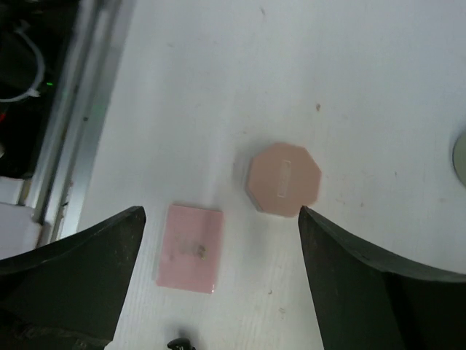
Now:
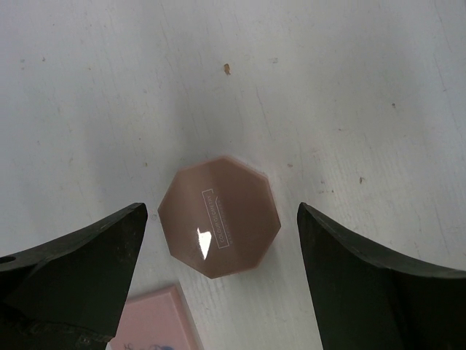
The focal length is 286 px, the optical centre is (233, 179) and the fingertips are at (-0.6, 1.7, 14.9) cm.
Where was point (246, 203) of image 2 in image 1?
[304, 177]
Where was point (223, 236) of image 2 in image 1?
[283, 190]
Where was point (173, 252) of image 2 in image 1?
[247, 183]
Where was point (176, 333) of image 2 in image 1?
[211, 241]
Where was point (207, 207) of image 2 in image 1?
[282, 169]
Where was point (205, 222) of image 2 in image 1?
[277, 176]
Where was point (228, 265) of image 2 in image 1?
[275, 208]
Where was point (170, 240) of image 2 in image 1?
[250, 174]
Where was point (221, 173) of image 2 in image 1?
[299, 155]
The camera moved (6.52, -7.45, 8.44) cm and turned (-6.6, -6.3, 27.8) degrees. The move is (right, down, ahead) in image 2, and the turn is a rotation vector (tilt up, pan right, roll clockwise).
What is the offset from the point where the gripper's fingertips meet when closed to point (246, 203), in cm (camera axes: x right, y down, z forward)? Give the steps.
Match in image 1: (304, 177)
Lens distortion: small
With the camera's turn undone = (304, 177) rotated by (6.6, 6.3, -27.8) degrees = (321, 102)
Shift in y = 102 - 203 = -101 px
Pixels from centre = 102 - 179 = -77 px
Depth = (focal length × move down - pixels from centre × move ahead) / shift = (286 × (-7.45) - (-77) × 8.44) / (-101) = (-2130.7 - (-649.88)) / (-101) = -1480.82 / (-101) = 14.7 cm
Right of the camera = (x - centre x) × depth / focal length = (246 - 233) × 14.7 / 286 = 0.7 cm
Down from the camera = (y - centre y) × depth / focal length = (203 - 179) × 14.7 / 286 = 1.2 cm
Offset = (right, down, depth) - fingertips = (0.7, 1.2, 14.7) - (-0.6, 1.7, 14.9) = (1.3, -0.5, -0.2) cm
Would closing now pinch that exact spot? yes
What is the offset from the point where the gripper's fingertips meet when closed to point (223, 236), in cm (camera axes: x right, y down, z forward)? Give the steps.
Match in image 1: (283, 190)
Lens distortion: small
With the camera's turn undone = (283, 190) rotated by (6.6, 6.3, -27.8) degrees = (307, 125)
Shift in y = 125 - 236 = -111 px
Pixels from centre = 125 - 179 = -54 px
Depth = (focal length × move down - pixels from centre × move ahead) / shift = (286 × (-7.45) - (-54) × 8.44) / (-111) = (-2130.7 - (-455.76)) / (-111) = -1674.94 / (-111) = 15.1 cm
Right of the camera = (x - centre x) × depth / focal length = (223 - 233) × 15.1 / 286 = -0.5 cm
Down from the camera = (y - centre y) × depth / focal length = (236 - 179) × 15.1 / 286 = 3.0 cm
Offset = (right, down, depth) - fingertips = (-0.5, 3.0, 15.1) - (-0.6, 1.7, 14.9) = (0.1, 1.3, 0.2) cm
Would closing now pinch that exact spot? yes
